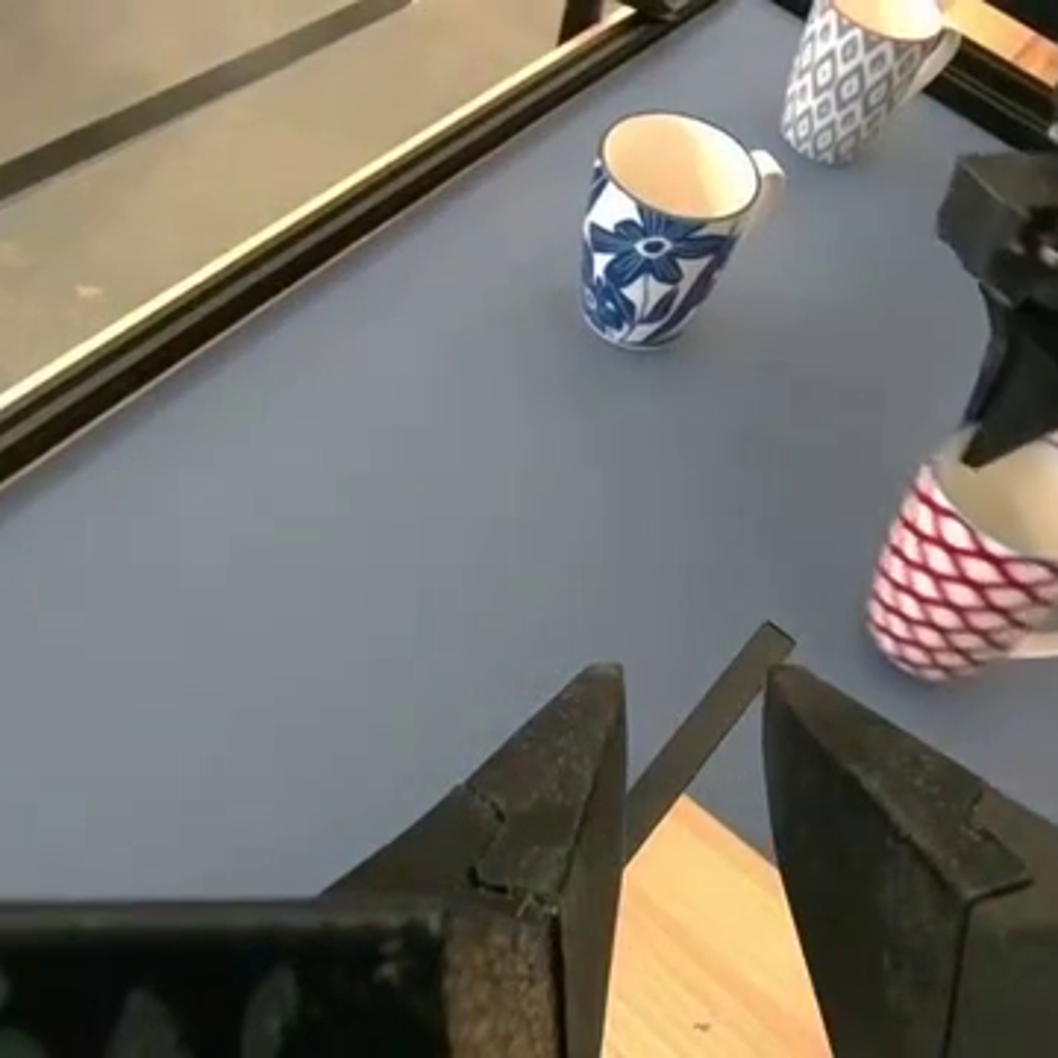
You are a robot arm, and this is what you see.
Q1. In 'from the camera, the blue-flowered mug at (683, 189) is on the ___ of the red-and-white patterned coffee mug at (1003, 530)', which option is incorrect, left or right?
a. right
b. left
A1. a

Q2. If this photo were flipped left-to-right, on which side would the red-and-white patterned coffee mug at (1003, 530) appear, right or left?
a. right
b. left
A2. b

